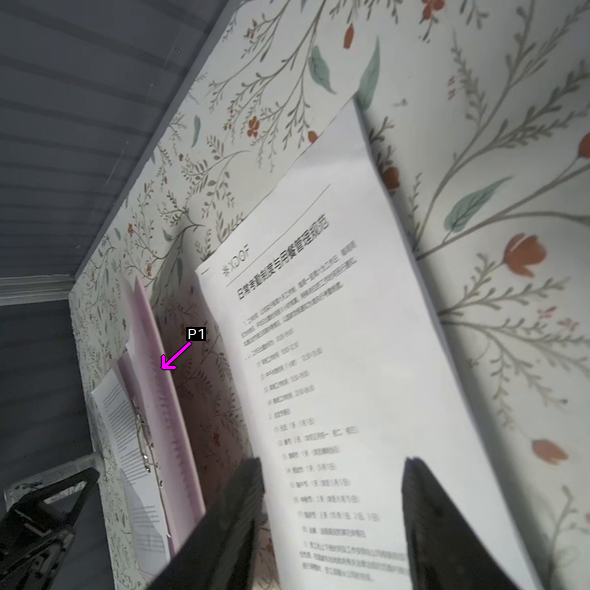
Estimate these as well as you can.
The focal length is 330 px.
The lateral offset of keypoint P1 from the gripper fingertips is 14 cm left.
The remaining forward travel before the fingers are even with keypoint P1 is 16 cm.
